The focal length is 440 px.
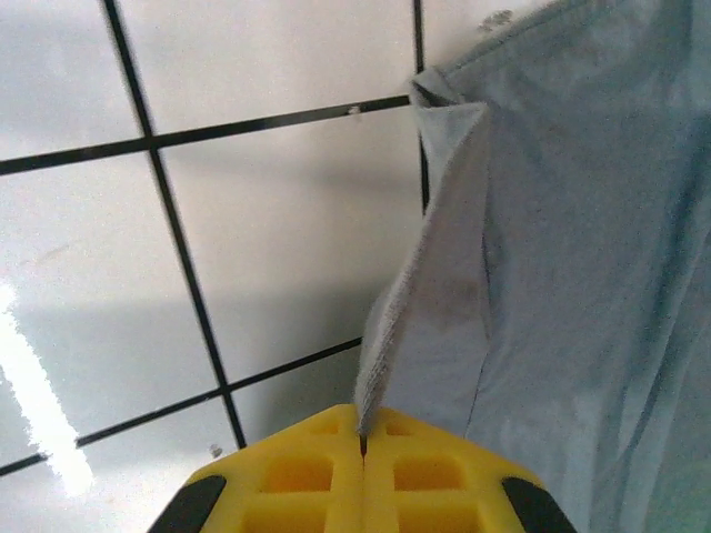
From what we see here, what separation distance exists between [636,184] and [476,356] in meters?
0.132

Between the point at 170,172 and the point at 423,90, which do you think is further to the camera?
the point at 423,90

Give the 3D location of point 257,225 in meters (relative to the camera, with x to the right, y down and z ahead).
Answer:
(-0.035, -0.016, 0.159)

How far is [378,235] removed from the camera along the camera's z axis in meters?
0.183

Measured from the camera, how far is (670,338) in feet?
1.048

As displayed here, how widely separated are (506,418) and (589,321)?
0.078 m

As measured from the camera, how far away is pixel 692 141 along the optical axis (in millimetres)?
248

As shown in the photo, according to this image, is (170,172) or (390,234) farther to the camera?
(390,234)

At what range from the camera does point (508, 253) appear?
21.6 cm

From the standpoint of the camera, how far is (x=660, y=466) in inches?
15.41

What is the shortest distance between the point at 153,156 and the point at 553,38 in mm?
168

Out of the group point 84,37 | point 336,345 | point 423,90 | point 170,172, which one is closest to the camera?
point 84,37

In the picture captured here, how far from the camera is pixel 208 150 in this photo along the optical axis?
0.470 ft

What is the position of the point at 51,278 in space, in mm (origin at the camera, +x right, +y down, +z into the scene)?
(-95, 3, 137)

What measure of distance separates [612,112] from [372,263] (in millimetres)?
144

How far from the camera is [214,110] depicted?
5.51 inches

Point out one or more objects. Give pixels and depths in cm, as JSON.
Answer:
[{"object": "t-shirt", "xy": [578, 222], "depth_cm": 23.1}]

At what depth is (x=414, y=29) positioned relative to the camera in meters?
0.158
